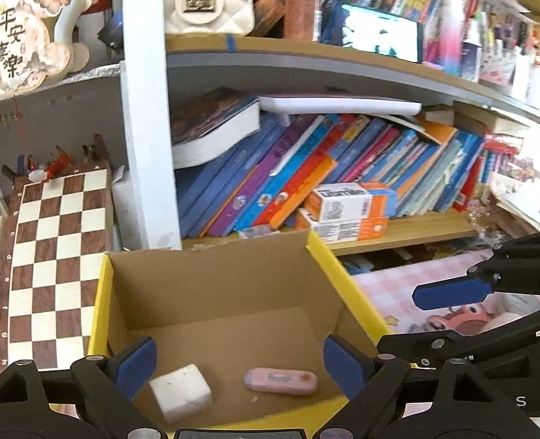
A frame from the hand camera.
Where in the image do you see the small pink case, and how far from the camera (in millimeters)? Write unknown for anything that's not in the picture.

(x=280, y=381), 304 millimetres

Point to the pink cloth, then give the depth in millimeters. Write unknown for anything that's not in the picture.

(x=390, y=283), 493 millimetres

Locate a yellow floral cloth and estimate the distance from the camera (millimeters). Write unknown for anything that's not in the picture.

unknown

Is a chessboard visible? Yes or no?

yes

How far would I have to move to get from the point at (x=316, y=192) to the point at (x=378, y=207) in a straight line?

109 millimetres

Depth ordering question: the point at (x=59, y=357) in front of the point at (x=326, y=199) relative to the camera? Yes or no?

yes

